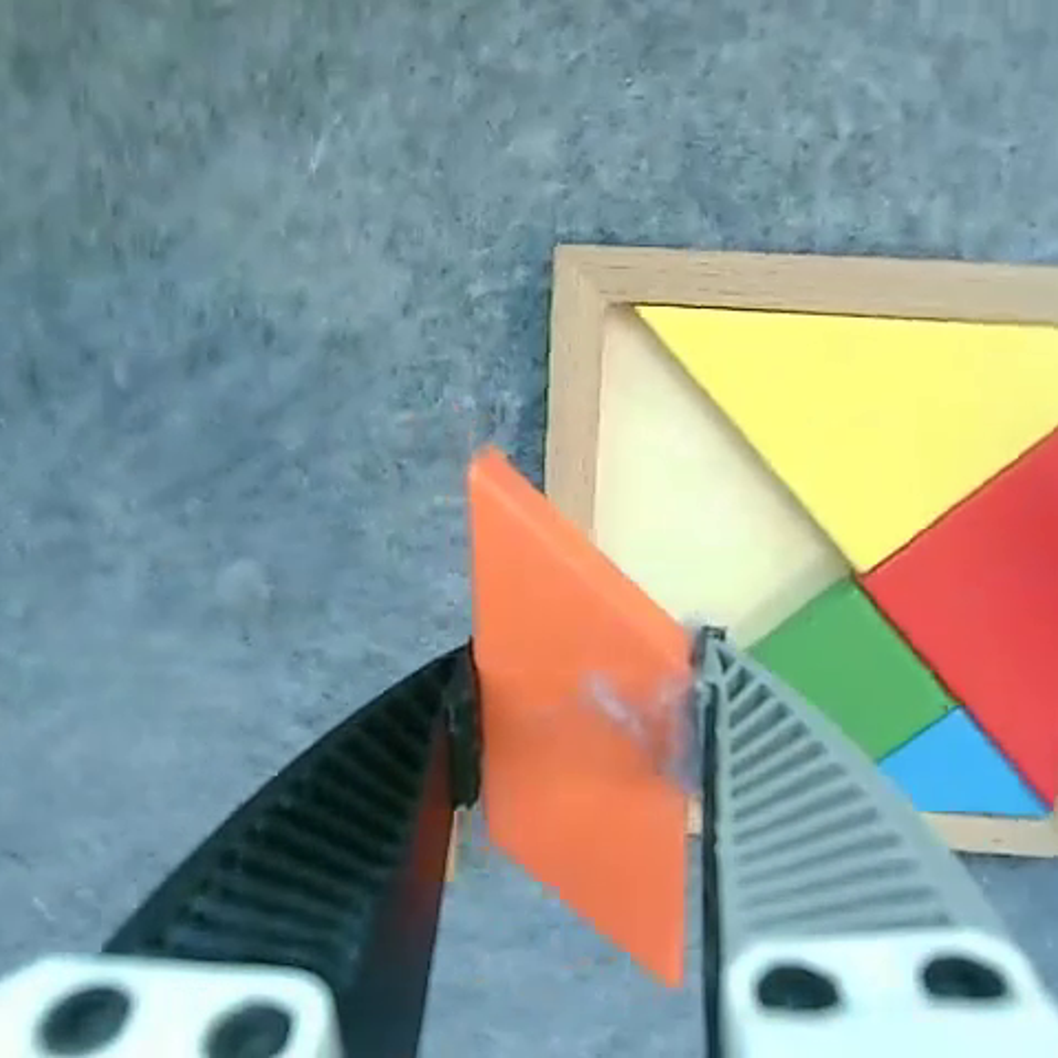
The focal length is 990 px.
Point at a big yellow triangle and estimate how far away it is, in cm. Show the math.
Pixel: (880, 419)
Edge pixels: (889, 553), (900, 320)
Size in pixels = sqrt((900 - 889)**2 + (553 - 320)**2) = 233 px
True size ~ 4.4 cm
Distance from the camera = focal length * true size / size in pixels = 990 * 4.4 / 233 = 18.7 cm
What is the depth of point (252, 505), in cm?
20.4
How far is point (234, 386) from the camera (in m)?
0.20
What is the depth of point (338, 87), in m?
0.18
